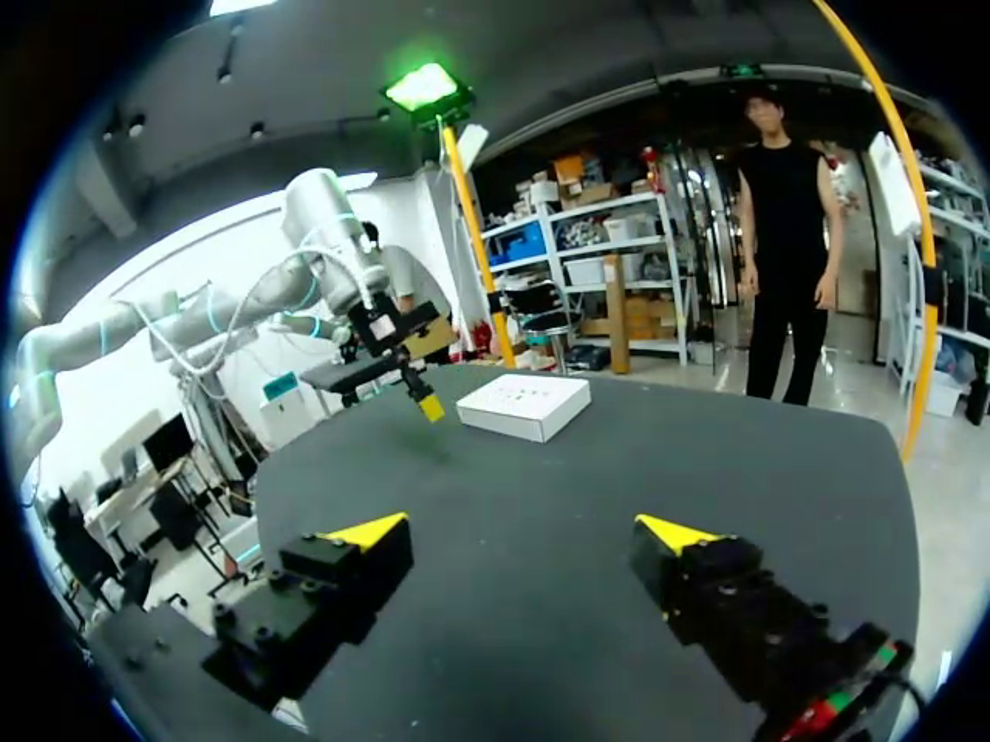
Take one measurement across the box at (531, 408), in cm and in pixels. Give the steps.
True size: about 22.3 cm
Endpoints: (457, 403), (580, 412)
Size in pixels = sqrt((580 - 457)^2 + (412 - 403)^2) = 123 px
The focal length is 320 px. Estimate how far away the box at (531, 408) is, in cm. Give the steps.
Distance from the camera = focal length * true size / size in pixels = 320 * 22.3 / 123 = 58.0 cm
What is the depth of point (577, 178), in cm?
224.0
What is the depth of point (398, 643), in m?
0.21
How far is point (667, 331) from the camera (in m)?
2.47
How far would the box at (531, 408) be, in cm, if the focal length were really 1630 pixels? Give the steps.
Distance from the camera = focal length * true size / size in pixels = 1630 * 22.3 / 123 = 295.5 cm
